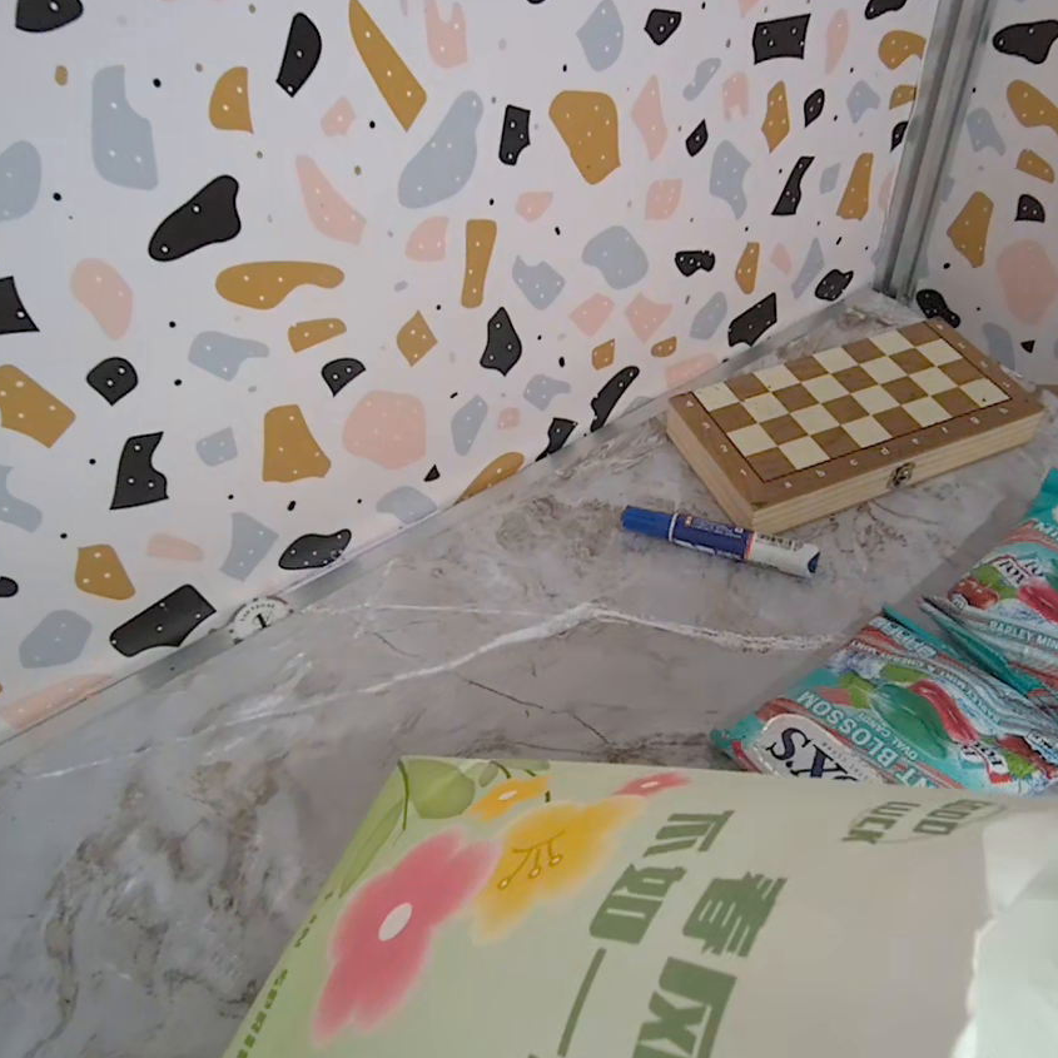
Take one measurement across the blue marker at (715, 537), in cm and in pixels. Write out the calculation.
Physical size ≈ 13.0 cm
Endpoints: (623, 513), (818, 564)
Apparent size = √((818 − 623)² + (564 − 513)²) = 202 px
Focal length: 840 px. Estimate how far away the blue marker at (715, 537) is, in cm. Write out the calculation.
Depth = focal length × physical size ÷ apparent size = 840 × 13.0 ÷ 202 = 54.1 cm
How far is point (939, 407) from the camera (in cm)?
59.7
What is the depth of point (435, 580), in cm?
53.7
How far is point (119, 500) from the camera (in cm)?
45.4
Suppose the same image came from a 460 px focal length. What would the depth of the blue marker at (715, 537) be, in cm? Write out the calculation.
Depth = focal length × physical size ÷ apparent size = 460 × 13.0 ÷ 202 = 29.6 cm
